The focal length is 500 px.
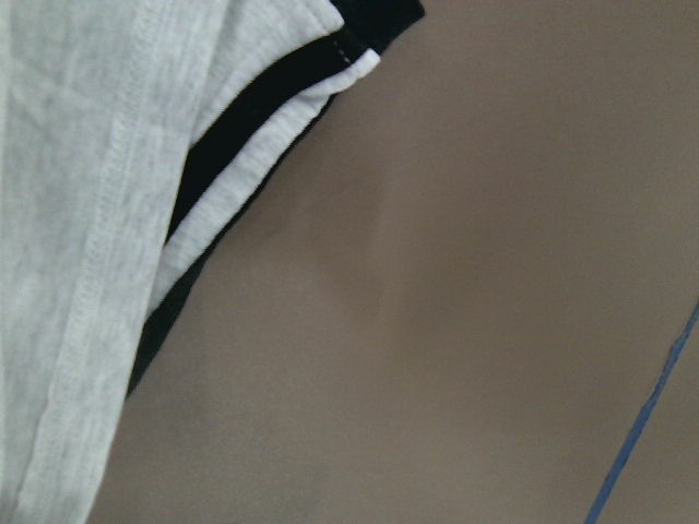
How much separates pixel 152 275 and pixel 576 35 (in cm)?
17.7

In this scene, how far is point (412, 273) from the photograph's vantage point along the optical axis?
202 millimetres

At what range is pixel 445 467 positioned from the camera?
9.82 inches

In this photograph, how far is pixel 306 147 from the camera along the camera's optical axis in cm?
17.1

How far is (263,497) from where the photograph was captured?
0.213m

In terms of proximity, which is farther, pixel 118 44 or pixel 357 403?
pixel 357 403

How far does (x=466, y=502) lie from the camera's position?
0.264 m

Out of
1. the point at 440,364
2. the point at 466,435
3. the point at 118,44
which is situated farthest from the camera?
the point at 466,435

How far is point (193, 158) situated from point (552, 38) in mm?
139

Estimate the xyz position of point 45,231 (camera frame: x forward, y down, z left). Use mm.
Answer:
(146, -8, 89)

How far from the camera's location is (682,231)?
253mm

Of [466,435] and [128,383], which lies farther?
[466,435]

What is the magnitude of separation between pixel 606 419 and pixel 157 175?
26.7 centimetres

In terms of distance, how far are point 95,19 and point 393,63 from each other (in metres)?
0.091

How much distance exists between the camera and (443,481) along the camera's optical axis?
0.252 m

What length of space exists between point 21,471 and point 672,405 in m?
0.329

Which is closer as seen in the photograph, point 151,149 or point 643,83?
point 151,149

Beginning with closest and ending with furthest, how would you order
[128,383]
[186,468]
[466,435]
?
[128,383] → [186,468] → [466,435]

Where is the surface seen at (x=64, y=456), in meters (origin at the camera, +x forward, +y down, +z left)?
(0.164, 0.064, 0.093)

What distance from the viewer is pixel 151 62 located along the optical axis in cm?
14.3

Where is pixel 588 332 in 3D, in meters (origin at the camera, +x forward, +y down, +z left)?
(0.253, 0.036, -0.119)

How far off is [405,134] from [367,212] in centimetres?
3.1

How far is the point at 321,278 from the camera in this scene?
18.9 centimetres
